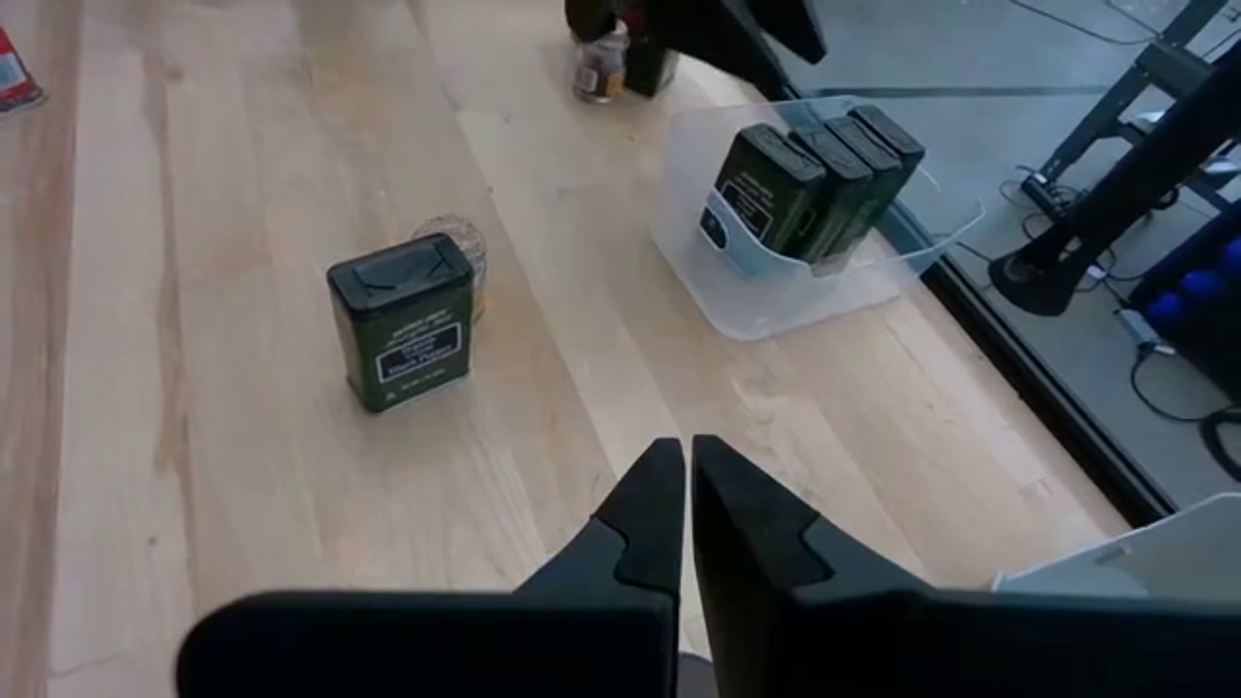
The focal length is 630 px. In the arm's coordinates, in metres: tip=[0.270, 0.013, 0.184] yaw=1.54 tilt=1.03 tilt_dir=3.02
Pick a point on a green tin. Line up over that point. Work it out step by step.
Green tin: at (402, 289)
Spot straight below the gripper: (577, 683)
Gap right in the image: about -0.090 m
Gap up in the image: about 0.132 m
Image right, in the arm's axes = (cos(yaw), sin(yaw)) = (cos(1.54), sin(1.54)) = (0.031, 1.000)
Image up, in the arm's axes = (-sin(yaw), cos(yaw)) = (-1.000, 0.031)
Move = gap right * image right + gap up * image up = -0.090 * (0.031, 1.000) + 0.132 * (-1.000, 0.031) = (-0.135, -0.086) m
Goal = tip + move = (0.270, 0.013) + (-0.135, -0.086) = (0.135, -0.073) m
Distance to move = sqrt((-0.135)^2 + (-0.086)^2) = 0.160 m
Lined up already (within 0.02 m)? 0.160 >= 0.02, so no
